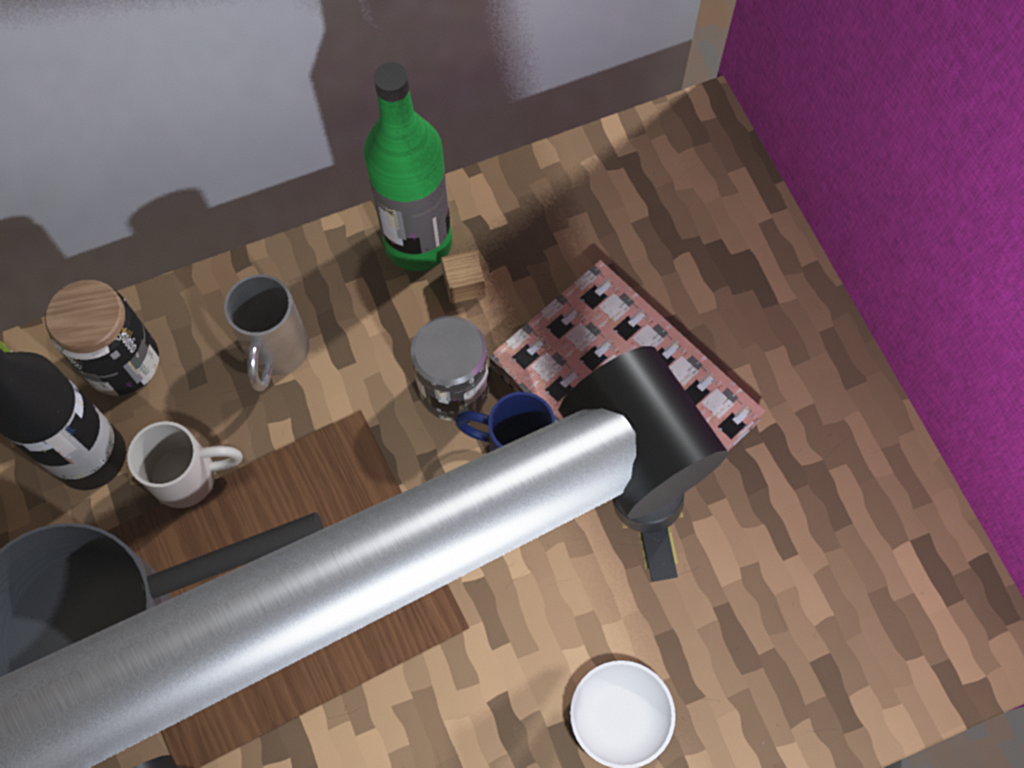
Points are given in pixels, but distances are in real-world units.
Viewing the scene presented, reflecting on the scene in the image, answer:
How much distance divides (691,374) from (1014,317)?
0.331m

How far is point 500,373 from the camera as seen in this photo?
1.237m

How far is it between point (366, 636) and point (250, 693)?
0.122 m

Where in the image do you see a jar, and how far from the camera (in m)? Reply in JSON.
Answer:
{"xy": [101, 337], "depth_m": 1.128}

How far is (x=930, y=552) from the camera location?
1.173 m

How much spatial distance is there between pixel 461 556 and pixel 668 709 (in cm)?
52.3

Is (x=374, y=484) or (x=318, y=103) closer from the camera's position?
(x=374, y=484)

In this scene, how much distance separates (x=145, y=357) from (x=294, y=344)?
0.510 ft

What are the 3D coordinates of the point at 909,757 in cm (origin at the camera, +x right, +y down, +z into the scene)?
(57.1, 53.6, 167.8)

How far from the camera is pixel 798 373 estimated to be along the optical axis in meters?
1.245

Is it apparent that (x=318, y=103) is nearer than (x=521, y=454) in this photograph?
No

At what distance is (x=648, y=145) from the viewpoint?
134.9 cm

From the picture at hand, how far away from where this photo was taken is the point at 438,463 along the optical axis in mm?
1210

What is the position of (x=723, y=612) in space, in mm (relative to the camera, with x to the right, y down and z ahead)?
(209, 225, 1152)

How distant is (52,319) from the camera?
3.725ft

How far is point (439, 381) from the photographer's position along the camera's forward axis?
1127 millimetres

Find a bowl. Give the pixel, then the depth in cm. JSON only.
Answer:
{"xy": [622, 714], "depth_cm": 111.3}

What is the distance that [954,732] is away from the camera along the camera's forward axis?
111.0 cm

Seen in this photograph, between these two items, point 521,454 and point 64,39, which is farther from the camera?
point 64,39
